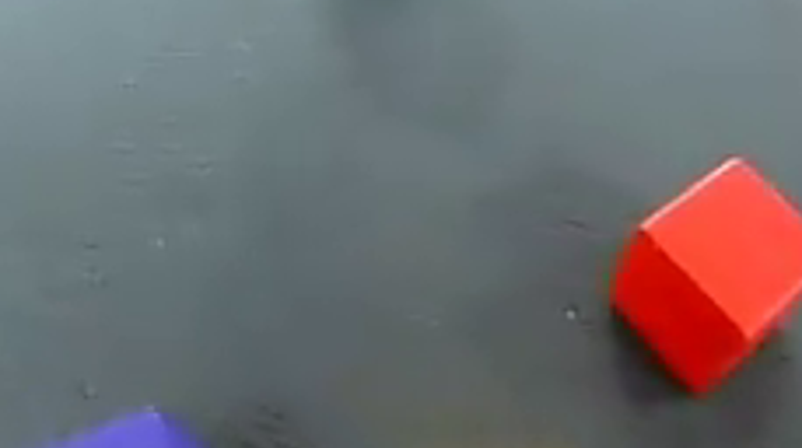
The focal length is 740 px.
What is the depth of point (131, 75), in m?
0.19
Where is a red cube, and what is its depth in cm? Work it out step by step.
Pixel: (726, 257)
Edges: (659, 214), (773, 328)
Apparent size = √((773 − 659)² + (328 − 214)²) = 161 px
True size ≈ 3.1 cm
Distance from the camera = focal length × true size / apparent size = 740 × 3.1 / 161 = 14.2 cm
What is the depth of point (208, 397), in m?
0.15
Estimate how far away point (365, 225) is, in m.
0.17
